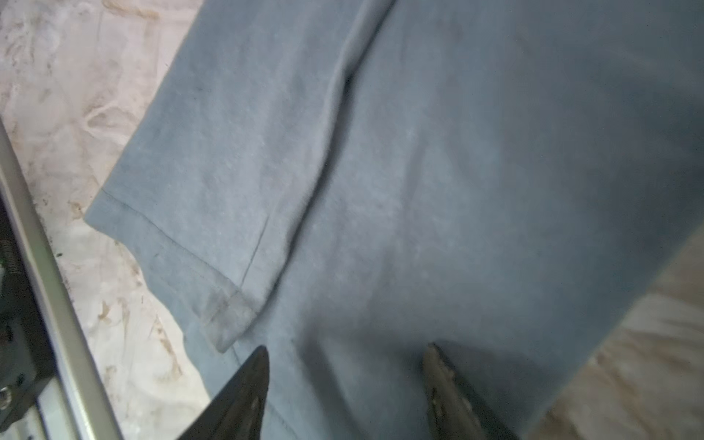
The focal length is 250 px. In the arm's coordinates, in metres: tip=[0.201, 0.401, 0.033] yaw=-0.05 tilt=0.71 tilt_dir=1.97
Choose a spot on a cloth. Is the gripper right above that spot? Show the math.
Cloth: pixel (419, 171)
Going straight down, the gripper lands at: (354, 347)
Error right in the picture: about 0.031 m
Error up in the picture: about 0.069 m
Picture right, in the arm's axes = (cos(yaw), sin(yaw)) = (cos(-0.05), sin(-0.05)) = (0.999, -0.050)
Picture up, in the arm's axes = (-sin(yaw), cos(yaw)) = (0.050, 0.999)
Move = error right * picture right + error up * picture up = 0.031 * (0.999, -0.050) + 0.069 * (0.050, 0.999) = (0.034, 0.067) m
Goal = tip + move = (0.201, 0.401) + (0.034, 0.067) = (0.235, 0.468) m
Length of the move = sqrt(0.034^2 + 0.067^2) = 0.075 m
Lined up (within 0.02 m)? 0.075 >= 0.02, so no
